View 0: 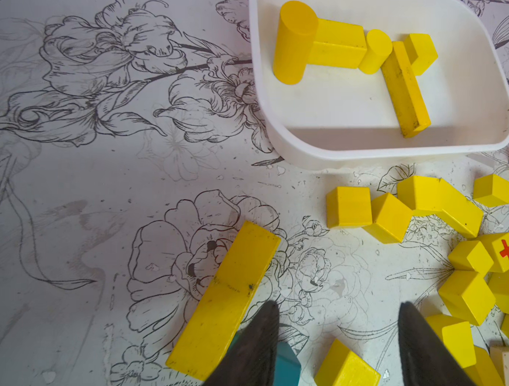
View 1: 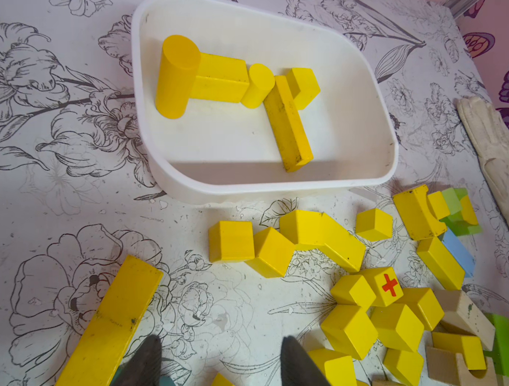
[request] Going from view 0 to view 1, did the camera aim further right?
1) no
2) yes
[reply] 2)
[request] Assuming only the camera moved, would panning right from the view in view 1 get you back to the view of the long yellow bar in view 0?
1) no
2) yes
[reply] 1)
